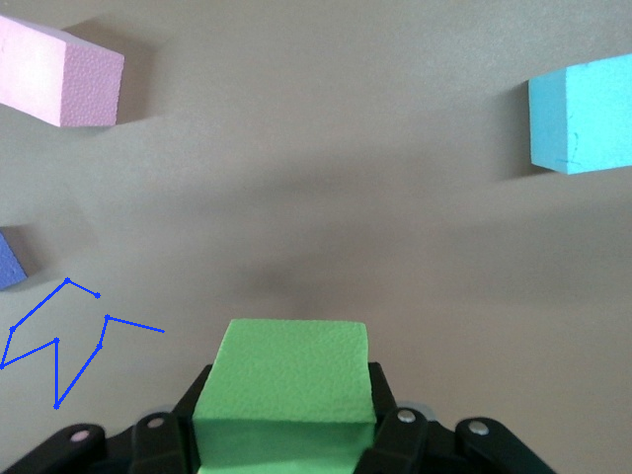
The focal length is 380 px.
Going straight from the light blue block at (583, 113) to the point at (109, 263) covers 408 millimeters.
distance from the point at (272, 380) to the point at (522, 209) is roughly 244 millimeters
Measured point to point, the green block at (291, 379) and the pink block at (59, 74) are 280 millimeters apart.
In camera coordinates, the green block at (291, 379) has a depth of 125 millimeters.
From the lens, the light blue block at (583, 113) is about 207 millimeters away.
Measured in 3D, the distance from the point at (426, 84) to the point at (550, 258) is 163 millimeters.
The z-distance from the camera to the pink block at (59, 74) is 269 millimeters.
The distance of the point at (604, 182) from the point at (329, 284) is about 221 millimeters.
